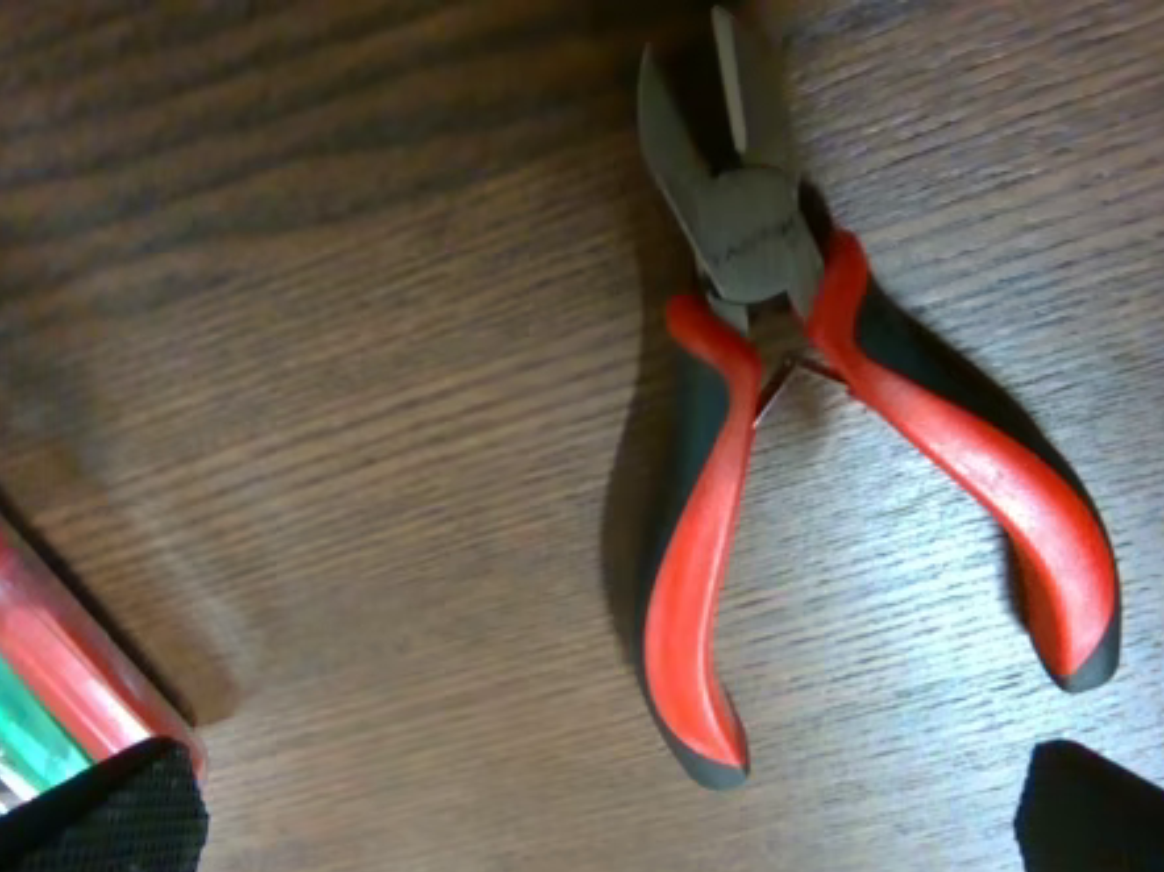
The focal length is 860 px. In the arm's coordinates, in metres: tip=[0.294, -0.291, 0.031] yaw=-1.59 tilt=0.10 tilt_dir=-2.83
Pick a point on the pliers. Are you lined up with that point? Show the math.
Pliers: pixel (762, 259)
Where the gripper would land: (598, 567)
Error right in the picture ≈ 0.018 m
Error up in the picture ≈ 0.050 m
Picture right, in the arm's axes = (cos(yaw), sin(yaw)) = (cos(-1.59), sin(-1.59)) = (-0.019, -1.000)
Picture up, in the arm's axes = (-sin(yaw), cos(yaw)) = (1.000, -0.019)
Move = error right × picture right + error up × picture up = 0.018 × (-0.019, -1.000) + 0.050 × (1.000, -0.019) = (0.050, -0.019) m
New position = tip + move = (0.294, -0.291) + (0.050, -0.019) = (0.344, -0.310) m
Distance to move = √(0.050² + (-0.019)²) = 0.053 m
Lined up (within 0.02 m)? 0.053 ≥ 0.02, so no
